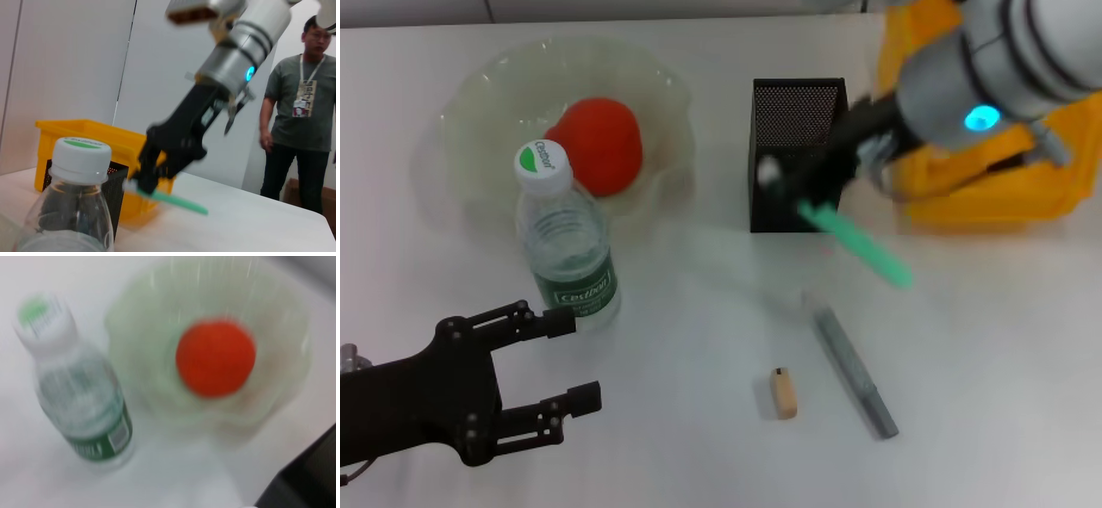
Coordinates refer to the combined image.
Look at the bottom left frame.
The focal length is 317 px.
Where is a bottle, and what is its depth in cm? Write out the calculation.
Location: (84, 397)
Opposite edges: (35, 391), (110, 365)
Size in the image = √((110 − 35)² + (391 − 365)²) = 79 px
True size ≈ 5.5 cm
Depth = focal length × true size / size in the image = 317 × 5.5 / 79 = 22.1 cm
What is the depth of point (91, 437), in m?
0.25
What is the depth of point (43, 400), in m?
0.23
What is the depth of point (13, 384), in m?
0.37
